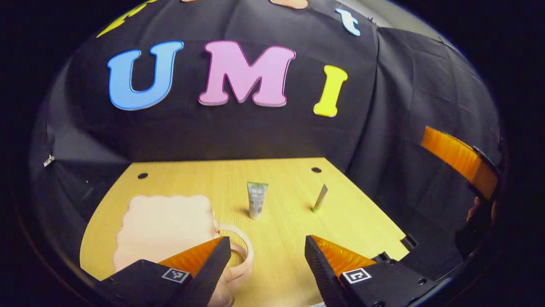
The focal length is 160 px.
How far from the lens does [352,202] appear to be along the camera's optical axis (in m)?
0.547

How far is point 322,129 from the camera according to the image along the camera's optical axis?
2.486ft

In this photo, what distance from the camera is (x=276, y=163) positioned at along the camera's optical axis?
30.35 inches

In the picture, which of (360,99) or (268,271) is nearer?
(268,271)

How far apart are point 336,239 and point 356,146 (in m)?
0.702

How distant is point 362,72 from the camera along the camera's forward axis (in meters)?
0.659

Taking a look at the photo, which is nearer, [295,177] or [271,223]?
[271,223]

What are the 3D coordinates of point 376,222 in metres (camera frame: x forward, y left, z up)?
(0.443, -0.390, -0.278)

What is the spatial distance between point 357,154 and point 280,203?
702mm

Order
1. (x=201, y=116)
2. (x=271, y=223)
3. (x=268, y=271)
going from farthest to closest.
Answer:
1. (x=201, y=116)
2. (x=271, y=223)
3. (x=268, y=271)

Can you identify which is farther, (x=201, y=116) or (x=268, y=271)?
(x=201, y=116)

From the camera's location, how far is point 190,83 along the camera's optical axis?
1.604 feet

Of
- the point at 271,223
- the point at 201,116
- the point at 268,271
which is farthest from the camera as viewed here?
the point at 201,116

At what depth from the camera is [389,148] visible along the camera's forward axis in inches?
30.16

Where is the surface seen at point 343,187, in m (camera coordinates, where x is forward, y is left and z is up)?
(0.640, -0.316, -0.167)

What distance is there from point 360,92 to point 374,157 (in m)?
0.457

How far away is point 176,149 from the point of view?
60.5 centimetres

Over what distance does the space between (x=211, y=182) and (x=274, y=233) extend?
1.050 ft

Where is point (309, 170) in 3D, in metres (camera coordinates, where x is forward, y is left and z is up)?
(0.743, -0.178, -0.093)

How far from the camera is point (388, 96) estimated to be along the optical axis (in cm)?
70.9

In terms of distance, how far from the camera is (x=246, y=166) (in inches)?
27.82

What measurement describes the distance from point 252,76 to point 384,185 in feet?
3.210

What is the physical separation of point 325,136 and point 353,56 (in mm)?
534
